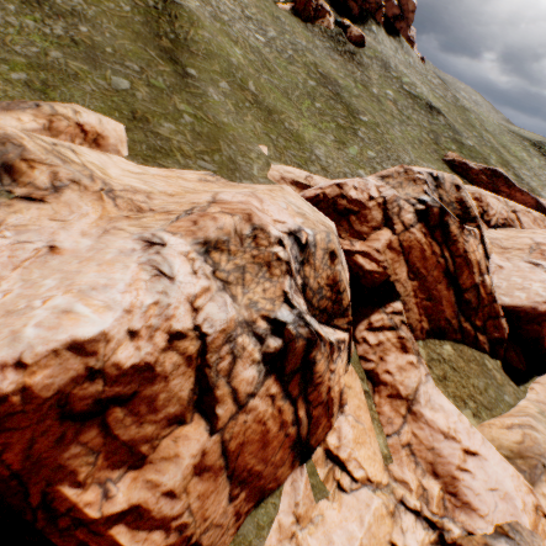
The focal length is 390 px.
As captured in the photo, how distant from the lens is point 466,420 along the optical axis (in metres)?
19.8

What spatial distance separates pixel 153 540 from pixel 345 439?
8862 mm

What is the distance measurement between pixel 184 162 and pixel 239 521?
18473 mm

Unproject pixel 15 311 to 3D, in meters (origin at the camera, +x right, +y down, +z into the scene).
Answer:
(-6.35, 0.87, 10.62)

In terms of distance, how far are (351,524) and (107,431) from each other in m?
9.68

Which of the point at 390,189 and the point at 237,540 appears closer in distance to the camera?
the point at 237,540

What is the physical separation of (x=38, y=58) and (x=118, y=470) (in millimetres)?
23751

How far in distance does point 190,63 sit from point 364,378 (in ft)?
87.5

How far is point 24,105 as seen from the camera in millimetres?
17947

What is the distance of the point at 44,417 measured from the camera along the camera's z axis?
936 cm

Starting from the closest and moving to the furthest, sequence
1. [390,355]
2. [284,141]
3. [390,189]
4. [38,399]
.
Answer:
[38,399]
[390,355]
[390,189]
[284,141]

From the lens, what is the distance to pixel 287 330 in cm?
1361

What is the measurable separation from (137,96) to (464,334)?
86.5ft

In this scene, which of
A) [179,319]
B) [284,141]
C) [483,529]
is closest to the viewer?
[179,319]

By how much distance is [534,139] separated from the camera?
72757mm

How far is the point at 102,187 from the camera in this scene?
16.6 m

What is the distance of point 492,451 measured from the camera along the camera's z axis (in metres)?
18.5

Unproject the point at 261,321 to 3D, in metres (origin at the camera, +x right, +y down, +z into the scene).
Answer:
(-0.31, 1.51, 13.34)

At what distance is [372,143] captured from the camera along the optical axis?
3940 centimetres

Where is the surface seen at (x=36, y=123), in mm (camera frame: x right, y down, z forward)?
(-10423, -6703, 17864)

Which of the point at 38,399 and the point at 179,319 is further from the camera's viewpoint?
the point at 179,319

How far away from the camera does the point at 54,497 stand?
10034 mm
